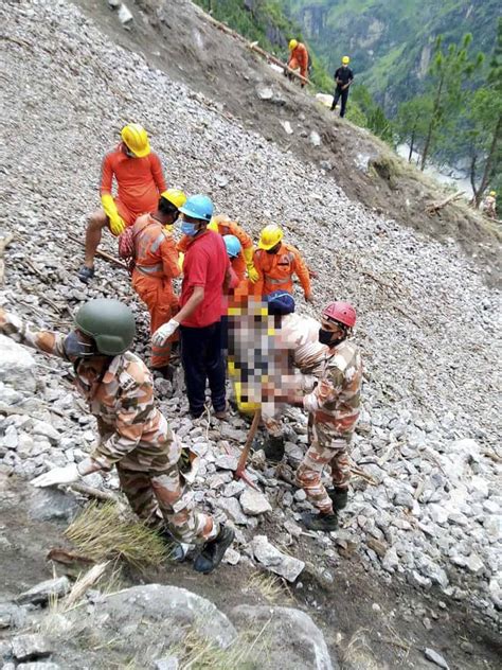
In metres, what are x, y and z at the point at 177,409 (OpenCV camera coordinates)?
(-0.73, 0.74, 4.80)

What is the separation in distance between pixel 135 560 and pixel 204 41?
14317mm

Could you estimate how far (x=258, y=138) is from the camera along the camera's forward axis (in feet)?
40.9

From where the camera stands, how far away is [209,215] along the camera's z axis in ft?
12.9

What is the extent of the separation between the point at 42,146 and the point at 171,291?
4520 millimetres

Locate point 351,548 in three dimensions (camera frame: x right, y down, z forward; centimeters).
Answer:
(86, 184, 417)

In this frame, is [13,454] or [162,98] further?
[162,98]

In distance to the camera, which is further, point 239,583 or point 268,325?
point 268,325

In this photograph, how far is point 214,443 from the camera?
4.52 metres

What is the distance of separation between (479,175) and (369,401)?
54.4m

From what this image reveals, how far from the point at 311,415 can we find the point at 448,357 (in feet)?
20.0

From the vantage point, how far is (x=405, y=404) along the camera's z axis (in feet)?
22.8

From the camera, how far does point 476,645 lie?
3.91 meters

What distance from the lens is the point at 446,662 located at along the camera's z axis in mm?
3619

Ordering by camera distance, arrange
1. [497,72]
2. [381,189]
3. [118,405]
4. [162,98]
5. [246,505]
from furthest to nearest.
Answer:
1. [497,72]
2. [381,189]
3. [162,98]
4. [246,505]
5. [118,405]

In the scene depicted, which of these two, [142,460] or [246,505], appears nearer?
[142,460]

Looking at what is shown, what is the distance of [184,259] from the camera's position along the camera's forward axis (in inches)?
158

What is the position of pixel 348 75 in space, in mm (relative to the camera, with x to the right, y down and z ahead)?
(2920, -7718, 14391)

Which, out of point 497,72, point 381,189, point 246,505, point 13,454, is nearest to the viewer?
point 13,454

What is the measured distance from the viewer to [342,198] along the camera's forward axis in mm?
12461

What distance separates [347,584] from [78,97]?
9.33 m

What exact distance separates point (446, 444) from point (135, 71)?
10.5 meters

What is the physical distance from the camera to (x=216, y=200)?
9609mm
